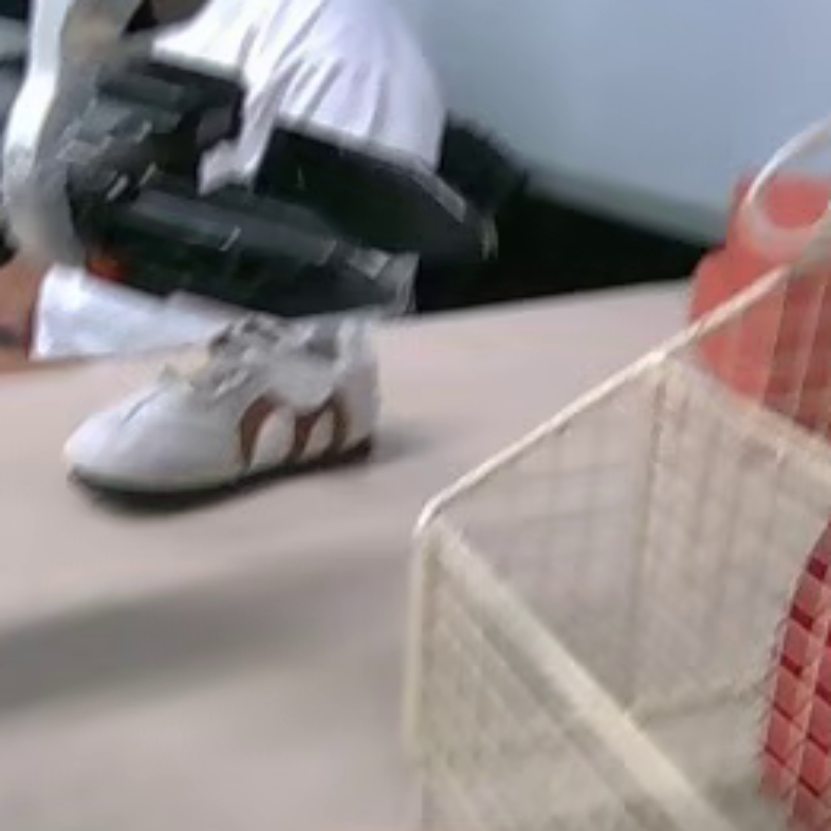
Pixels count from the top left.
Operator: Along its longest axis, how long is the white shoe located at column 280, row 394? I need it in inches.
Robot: around 5.7 in
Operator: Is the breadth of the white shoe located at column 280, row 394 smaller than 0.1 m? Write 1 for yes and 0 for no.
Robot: 1
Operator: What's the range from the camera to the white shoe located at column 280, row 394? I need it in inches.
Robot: around 22.3 in
